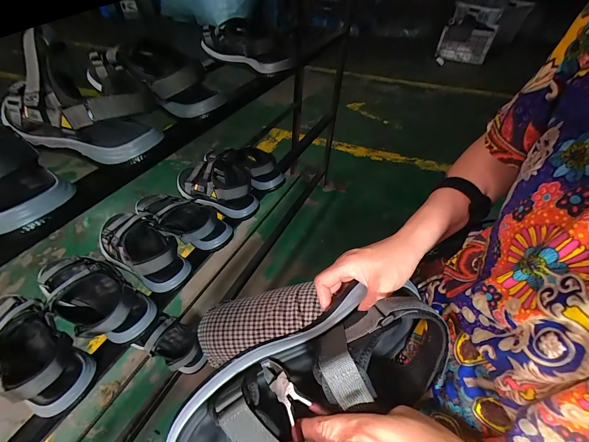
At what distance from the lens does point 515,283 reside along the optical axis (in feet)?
0.712

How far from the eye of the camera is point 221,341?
0.452 metres

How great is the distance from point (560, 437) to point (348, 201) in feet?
4.331

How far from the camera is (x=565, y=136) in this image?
0.203 meters

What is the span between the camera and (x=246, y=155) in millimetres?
870

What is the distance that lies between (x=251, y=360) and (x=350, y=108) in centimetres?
242.3

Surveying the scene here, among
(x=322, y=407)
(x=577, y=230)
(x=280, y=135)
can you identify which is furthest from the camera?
(x=280, y=135)

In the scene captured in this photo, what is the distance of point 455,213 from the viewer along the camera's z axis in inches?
12.88

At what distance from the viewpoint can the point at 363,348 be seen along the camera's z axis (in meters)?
0.235

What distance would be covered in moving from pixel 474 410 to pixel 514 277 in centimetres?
12.6

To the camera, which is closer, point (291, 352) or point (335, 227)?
point (291, 352)

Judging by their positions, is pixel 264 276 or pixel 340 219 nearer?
pixel 264 276

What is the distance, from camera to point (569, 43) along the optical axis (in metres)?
0.216

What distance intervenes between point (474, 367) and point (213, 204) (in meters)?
0.639

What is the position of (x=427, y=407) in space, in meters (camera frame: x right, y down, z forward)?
(0.133, 0.186, 0.274)

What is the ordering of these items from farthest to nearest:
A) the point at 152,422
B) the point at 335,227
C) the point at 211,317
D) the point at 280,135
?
the point at 280,135 → the point at 335,227 → the point at 152,422 → the point at 211,317

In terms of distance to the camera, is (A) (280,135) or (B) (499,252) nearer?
(B) (499,252)

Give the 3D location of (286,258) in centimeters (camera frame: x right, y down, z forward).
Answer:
(-3.1, 15.4, 113.3)

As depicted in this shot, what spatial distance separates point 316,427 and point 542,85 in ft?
1.133

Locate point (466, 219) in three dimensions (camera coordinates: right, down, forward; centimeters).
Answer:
(21.0, -0.2, 33.7)

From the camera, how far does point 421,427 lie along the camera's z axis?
0.193m

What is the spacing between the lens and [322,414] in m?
0.229

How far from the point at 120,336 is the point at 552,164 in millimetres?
637
